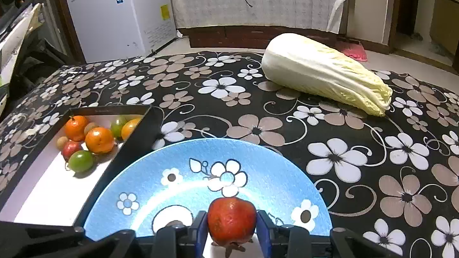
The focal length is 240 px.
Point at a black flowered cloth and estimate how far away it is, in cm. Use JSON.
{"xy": [400, 178], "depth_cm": 22.2}
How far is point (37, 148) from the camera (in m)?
0.267
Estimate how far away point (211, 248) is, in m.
0.190
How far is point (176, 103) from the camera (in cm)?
36.5
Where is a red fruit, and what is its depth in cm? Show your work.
Pixel: (231, 217)
Edges: (231, 197), (232, 242)
Apparent span = sqrt((232 - 231)^2 + (242 - 197)^2) = 45 px
Real span ≈ 2.6 cm
Depth = focal length * real span / apparent span = 240 * 2.6 / 45 = 13.9 cm
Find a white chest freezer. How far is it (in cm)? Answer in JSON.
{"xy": [121, 10], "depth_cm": 146.0}
